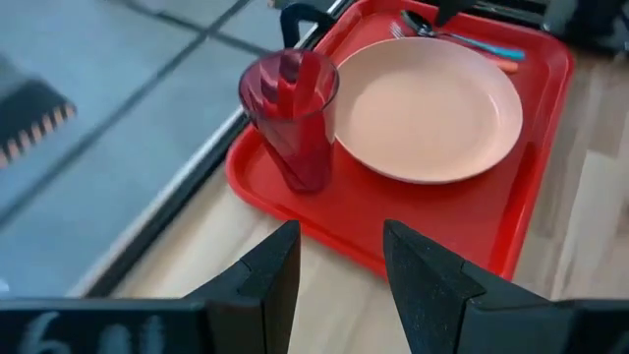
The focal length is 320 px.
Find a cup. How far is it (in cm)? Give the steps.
Position in the image: (289, 83)
Endpoints: (281, 174), (291, 49)
Span in the image = √((291 - 281)² + (174 - 49)²) = 125 px
Physical span ≈ 13.1 cm
Distance = focal length · physical span / span in the image = 320 · 13.1 / 125 = 33.5 cm
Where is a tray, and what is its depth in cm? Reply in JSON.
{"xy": [470, 212], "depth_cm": 37.2}
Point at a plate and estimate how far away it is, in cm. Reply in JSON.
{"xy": [428, 108], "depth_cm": 45.6}
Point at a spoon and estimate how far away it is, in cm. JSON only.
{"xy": [414, 19], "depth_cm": 53.3}
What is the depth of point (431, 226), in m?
0.367
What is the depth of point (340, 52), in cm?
52.9
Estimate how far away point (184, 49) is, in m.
1.930
